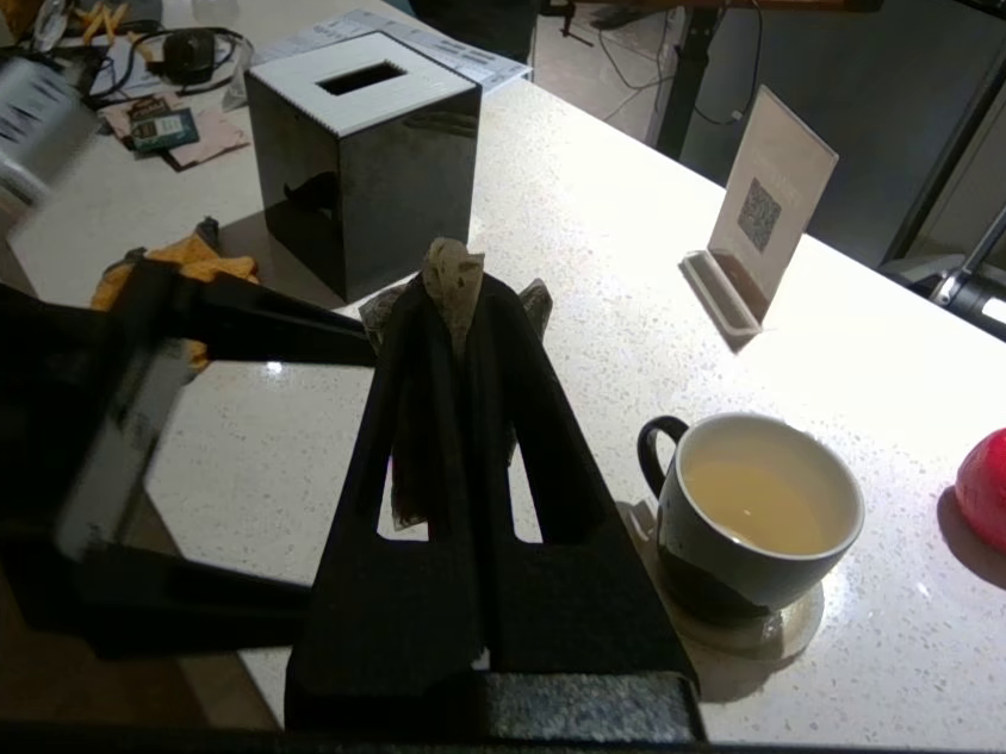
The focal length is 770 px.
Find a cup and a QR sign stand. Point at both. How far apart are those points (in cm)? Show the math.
Cup: pixel (759, 564), depth ~ 35.8 cm
QR sign stand: pixel (759, 218), depth ~ 59.3 cm
Difference across the image ~ 22.7 cm
Depth difference = 59.3 - 35.8 = 23.5 cm
Total distance = sqrt(difference across the image**2 + depth difference**2) = sqrt(22.7**2 + 23.5**2) = 32.7 cm
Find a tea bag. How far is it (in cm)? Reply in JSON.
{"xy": [453, 272], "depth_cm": 11.8}
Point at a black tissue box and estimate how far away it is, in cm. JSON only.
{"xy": [366, 159], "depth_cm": 56.8}
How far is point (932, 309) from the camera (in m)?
0.623
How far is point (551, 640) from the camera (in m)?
0.070
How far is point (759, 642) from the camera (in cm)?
41.8
